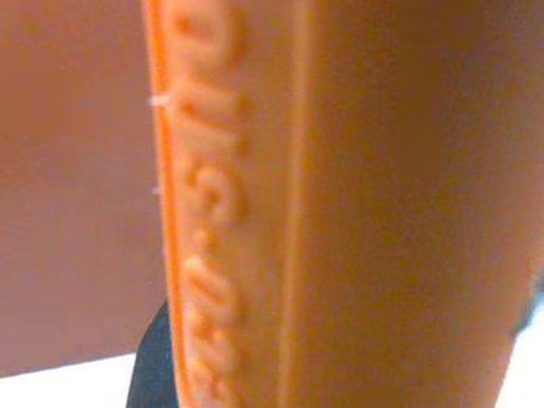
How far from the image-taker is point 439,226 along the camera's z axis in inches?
1.93

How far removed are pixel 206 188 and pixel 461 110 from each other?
24 millimetres

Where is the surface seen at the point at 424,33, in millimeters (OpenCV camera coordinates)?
(12, -13, 42)

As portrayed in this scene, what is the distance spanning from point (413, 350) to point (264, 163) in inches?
0.94

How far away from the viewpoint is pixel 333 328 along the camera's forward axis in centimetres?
5.4

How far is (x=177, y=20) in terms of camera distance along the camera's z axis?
0.161 ft

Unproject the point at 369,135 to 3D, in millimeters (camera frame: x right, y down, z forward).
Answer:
(8, -6, 46)

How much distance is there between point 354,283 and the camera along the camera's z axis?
0.052 metres

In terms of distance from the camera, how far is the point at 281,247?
0.052 meters

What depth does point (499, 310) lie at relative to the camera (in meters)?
0.054

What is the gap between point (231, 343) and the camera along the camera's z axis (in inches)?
2.34

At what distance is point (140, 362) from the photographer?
0.254ft

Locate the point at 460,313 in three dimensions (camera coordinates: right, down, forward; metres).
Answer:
(0.018, 0.010, 0.053)

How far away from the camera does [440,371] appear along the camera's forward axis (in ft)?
0.183

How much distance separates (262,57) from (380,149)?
0.013 metres
